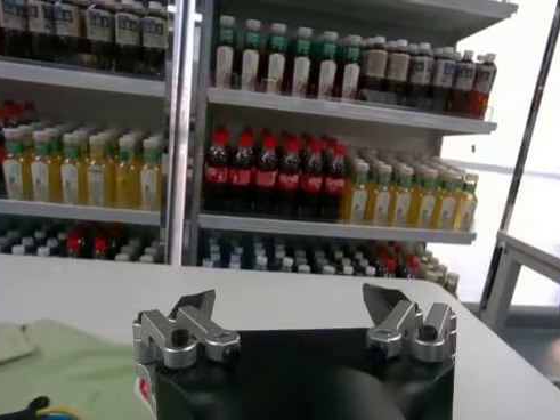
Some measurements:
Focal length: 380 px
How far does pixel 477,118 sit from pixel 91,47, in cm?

115.4

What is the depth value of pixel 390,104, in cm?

115.6

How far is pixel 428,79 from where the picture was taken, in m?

1.140

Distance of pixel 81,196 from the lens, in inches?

42.3

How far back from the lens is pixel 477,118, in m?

1.188

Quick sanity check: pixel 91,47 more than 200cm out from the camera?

no

